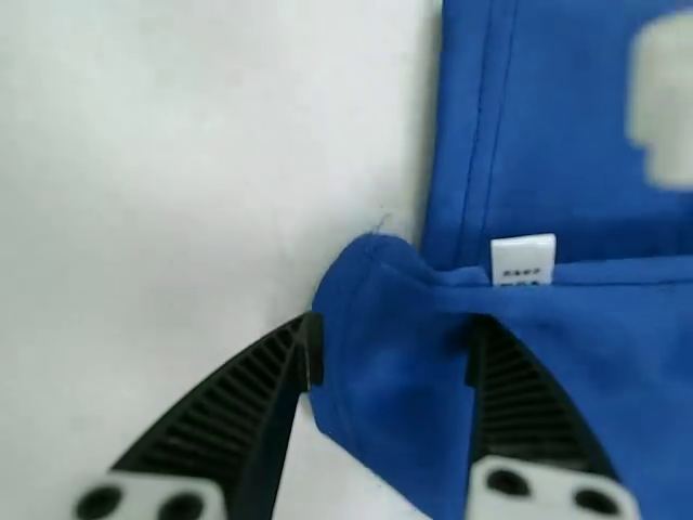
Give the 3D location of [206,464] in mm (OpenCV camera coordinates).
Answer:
(-24, 34, 83)

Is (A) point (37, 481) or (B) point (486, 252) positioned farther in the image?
(A) point (37, 481)

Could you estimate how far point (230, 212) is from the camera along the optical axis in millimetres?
156

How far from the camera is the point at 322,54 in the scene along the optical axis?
14.0 centimetres

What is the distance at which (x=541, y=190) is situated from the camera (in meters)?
0.145

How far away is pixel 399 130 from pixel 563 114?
0.152ft

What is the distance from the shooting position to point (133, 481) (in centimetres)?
7.5

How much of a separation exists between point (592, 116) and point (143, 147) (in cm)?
13.2

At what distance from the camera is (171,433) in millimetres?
89

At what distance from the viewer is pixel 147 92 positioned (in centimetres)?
14.4

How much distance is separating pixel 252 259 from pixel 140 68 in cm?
6.5

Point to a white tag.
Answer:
[522,261]

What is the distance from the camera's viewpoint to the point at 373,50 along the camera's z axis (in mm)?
139

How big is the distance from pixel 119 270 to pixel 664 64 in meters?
0.175

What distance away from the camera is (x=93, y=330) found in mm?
170

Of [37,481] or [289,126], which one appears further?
[37,481]

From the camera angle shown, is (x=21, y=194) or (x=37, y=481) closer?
(x=21, y=194)

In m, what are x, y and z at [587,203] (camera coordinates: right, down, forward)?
(0.072, -0.017, 0.146)
